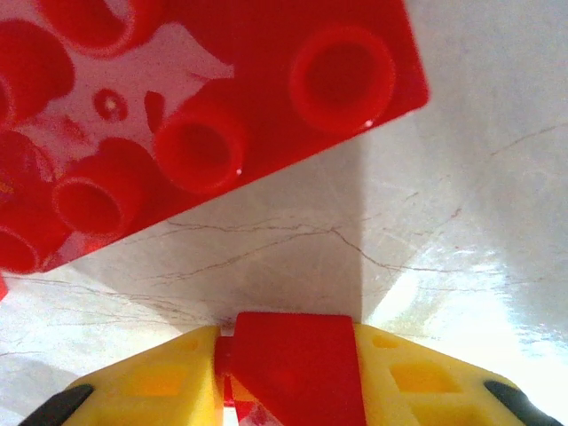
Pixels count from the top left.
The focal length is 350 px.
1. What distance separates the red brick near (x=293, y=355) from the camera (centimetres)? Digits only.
7.7
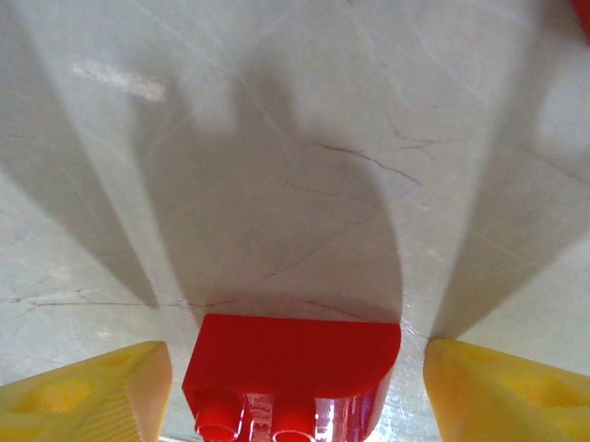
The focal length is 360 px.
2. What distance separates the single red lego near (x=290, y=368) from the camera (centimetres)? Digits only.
7.7
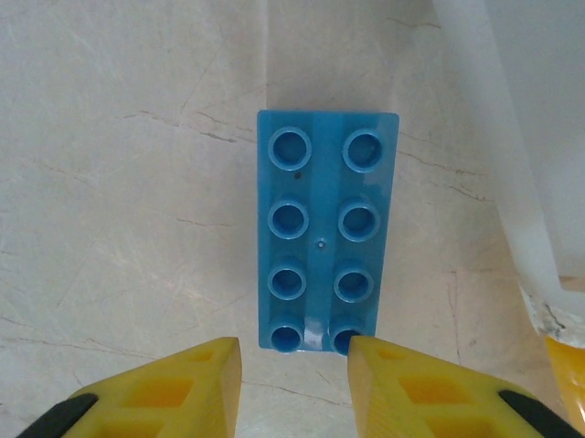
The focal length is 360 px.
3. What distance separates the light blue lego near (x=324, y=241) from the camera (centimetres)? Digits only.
9.0
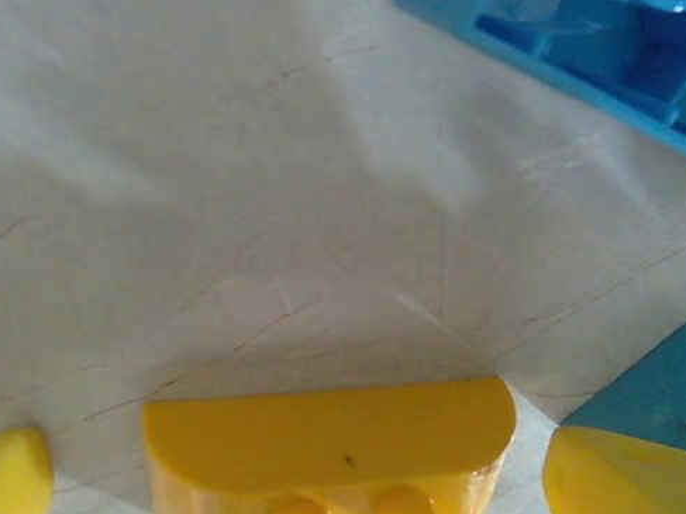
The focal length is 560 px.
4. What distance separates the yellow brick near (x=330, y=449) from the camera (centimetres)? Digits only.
8.6
